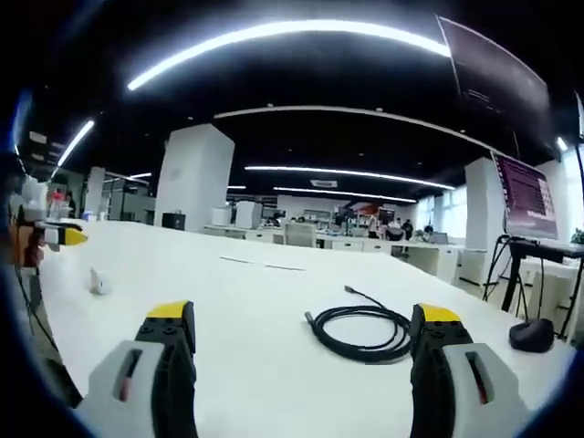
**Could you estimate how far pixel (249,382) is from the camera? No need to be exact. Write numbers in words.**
twelve centimetres

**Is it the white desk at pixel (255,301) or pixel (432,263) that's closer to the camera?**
the white desk at pixel (255,301)

